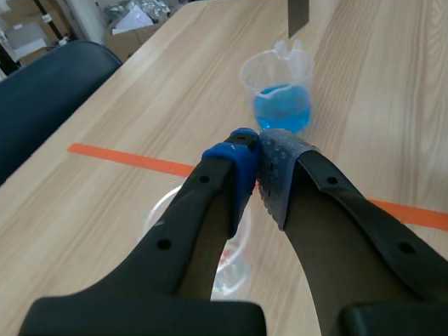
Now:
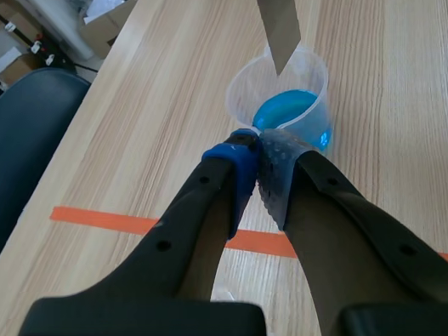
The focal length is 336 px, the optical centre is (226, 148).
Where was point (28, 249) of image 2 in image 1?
[43, 170]
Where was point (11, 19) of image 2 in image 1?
[49, 12]
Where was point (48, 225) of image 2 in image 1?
[65, 155]
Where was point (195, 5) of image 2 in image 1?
[223, 24]
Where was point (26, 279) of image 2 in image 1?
[37, 190]
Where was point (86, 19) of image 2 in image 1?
[114, 31]
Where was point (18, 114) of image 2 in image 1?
[58, 70]
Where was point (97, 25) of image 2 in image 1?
[122, 37]
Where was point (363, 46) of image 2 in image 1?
[346, 70]
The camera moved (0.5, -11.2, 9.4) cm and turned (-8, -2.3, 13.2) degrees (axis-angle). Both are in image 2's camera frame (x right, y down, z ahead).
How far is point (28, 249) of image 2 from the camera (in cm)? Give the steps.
In image 1: (43, 170)
Lens distortion: small
With the camera's turn undone = (43, 170) rotated by (8, 2.3, -13.2) degrees = (66, 162)
Shift in y = 162 - 249 = -87 px
Pixels from centre = 162 - 148 = 14 px
Depth = (focal length * move down - pixels from centre * move ahead) / shift = (336 * (-11.2) - 14 * 9.4) / (-87) = (-3763.2 - 131.6) / (-87) = -3894.8 / (-87) = 44.8 cm
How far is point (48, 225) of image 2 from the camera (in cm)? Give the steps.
In image 1: (65, 155)
Lens distortion: small
With the camera's turn undone = (65, 155) rotated by (8, 2.3, -13.2) degrees = (82, 143)
Shift in y = 143 - 225 = -82 px
Pixels from centre = 143 - 148 = -5 px
Depth = (focal length * move down - pixels from centre * move ahead) / shift = (336 * (-11.2) - (-5) * 9.4) / (-82) = (-3763.2 - (-47)) / (-82) = -3716.2 / (-82) = 45.3 cm
